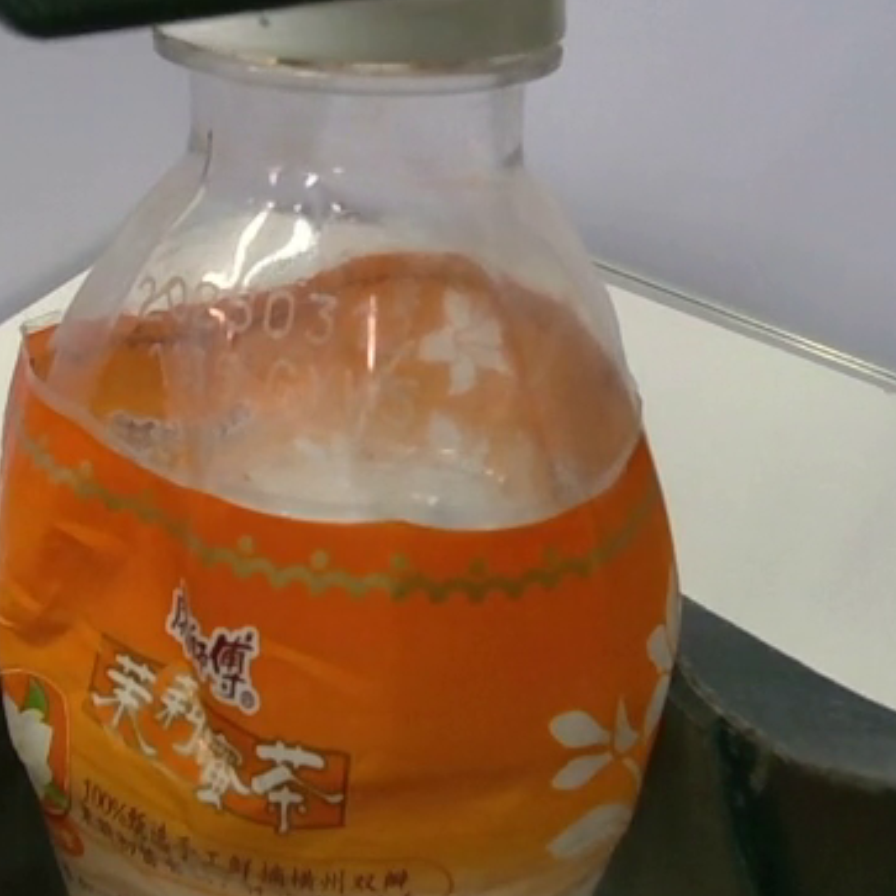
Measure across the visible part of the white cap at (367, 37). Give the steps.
True size: about 2.4 cm
Opposite edges: (226, 54), (564, 15)
Size in the image = sqrt((564 - 226)^2 + (54 - 15)^2) = 340 px
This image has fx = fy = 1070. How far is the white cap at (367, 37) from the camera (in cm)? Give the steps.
Depth = focal length * true size / size in the image = 1070 * 2.4 / 340 = 7.6 cm
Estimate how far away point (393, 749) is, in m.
0.072
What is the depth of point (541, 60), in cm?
7.7
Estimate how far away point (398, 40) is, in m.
0.072
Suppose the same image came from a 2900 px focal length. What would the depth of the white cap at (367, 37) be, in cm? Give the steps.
Depth = focal length * true size / size in the image = 2900 * 2.4 / 340 = 20.5 cm
